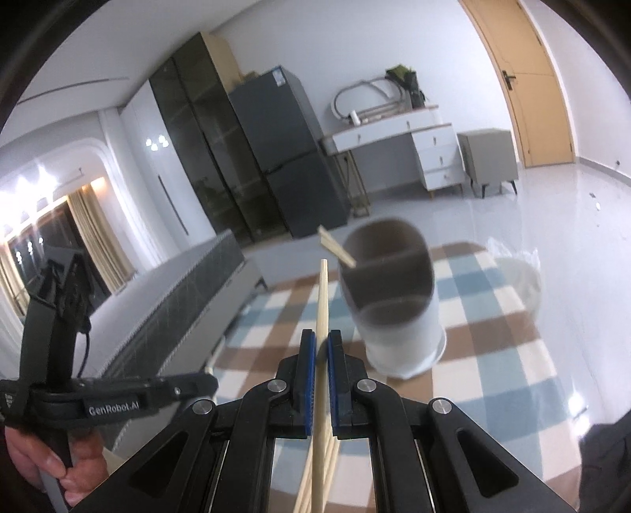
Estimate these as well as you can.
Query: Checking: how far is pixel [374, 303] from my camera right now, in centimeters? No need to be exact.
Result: 29 cm
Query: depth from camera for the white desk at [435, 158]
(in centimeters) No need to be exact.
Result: 150 cm
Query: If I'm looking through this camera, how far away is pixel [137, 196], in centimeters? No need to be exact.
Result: 204 cm
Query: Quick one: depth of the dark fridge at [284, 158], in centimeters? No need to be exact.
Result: 165 cm
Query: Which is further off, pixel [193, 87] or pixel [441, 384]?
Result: pixel [193, 87]
